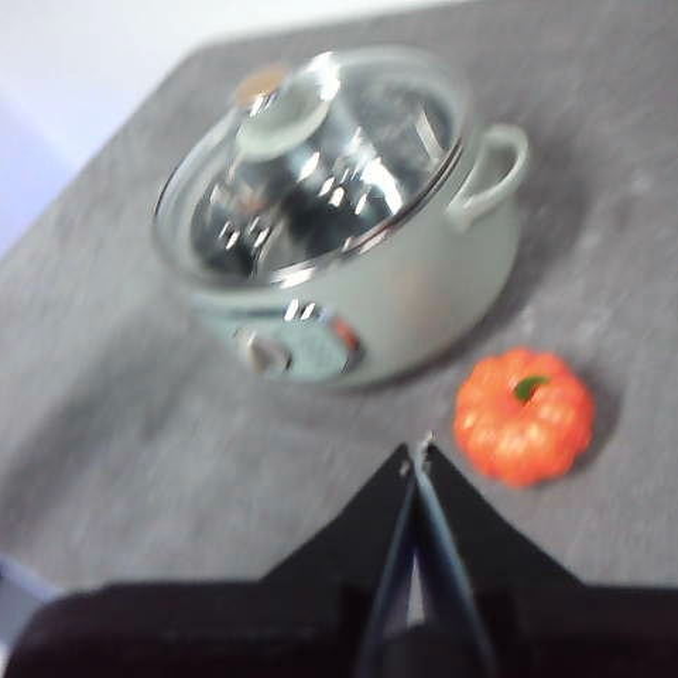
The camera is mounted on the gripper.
Prompt: If the pumpkin were slid left in the camera's view with the gripper held still, would the two get closer?
Response: Yes

Prompt: With the camera held level facing south, which way from centre lies the pumpkin, east or west?
Response: West

